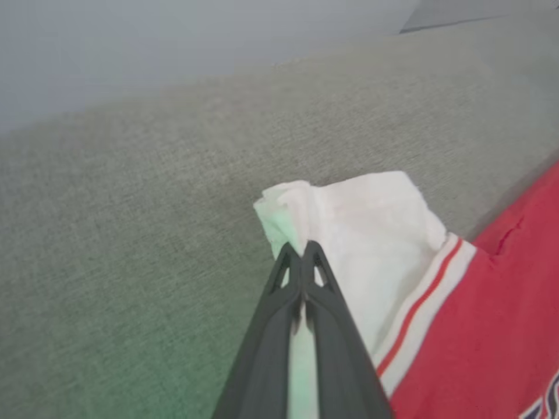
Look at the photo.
Operator: Which one is less deep in the scene, point <329, 155> or point <151, 299>?
Robot: Point <151, 299>
Operator: Quick one: depth of point <479, 328>?
Robot: 14.2 centimeters
Operator: Tell me the distance from the viewpoint to point <528, 152>.
Robot: 22.0 centimeters
Operator: Please report the distance between the lens and point <411, 123>.
Robot: 20.0 centimeters
Operator: Need depth of point <533, 309> from the camera.
Robot: 15.3 centimeters
Operator: i need the depth for point <74, 301>
Robot: 12.7 centimeters
Operator: Please estimate how far point <528, 152> lies from point <533, 309>.
Robot: 14.3 centimeters
